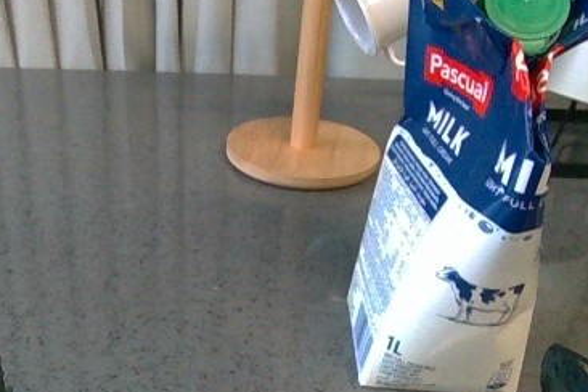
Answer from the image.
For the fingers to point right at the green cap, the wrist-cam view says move up.
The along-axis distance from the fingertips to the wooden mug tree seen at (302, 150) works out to 40.5 cm.
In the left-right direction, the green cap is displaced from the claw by 10.8 cm right.
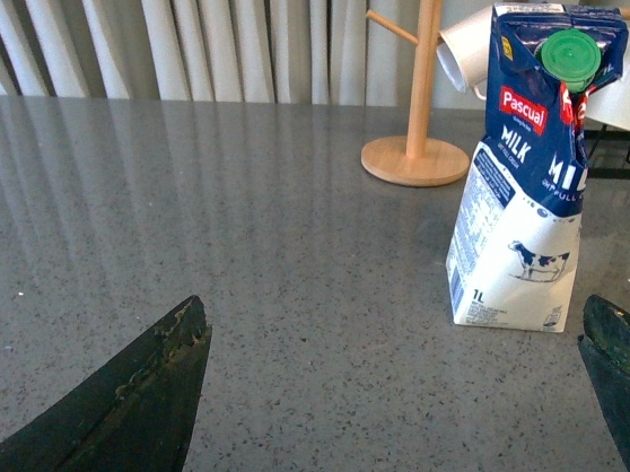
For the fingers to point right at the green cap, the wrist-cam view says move up.
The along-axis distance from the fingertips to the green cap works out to 16.3 cm.
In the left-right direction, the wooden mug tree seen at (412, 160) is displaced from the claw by 6.9 cm right.
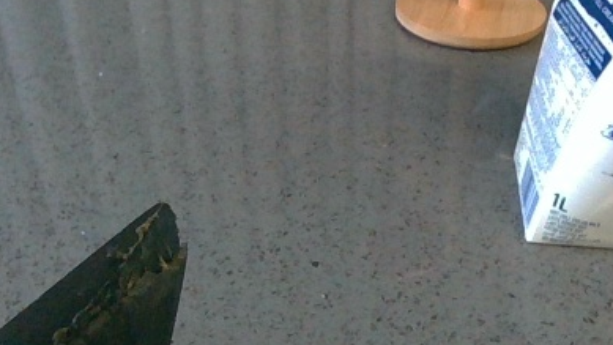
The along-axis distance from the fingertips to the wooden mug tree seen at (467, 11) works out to 40.4 cm.
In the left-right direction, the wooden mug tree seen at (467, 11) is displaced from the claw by 6.9 cm right.
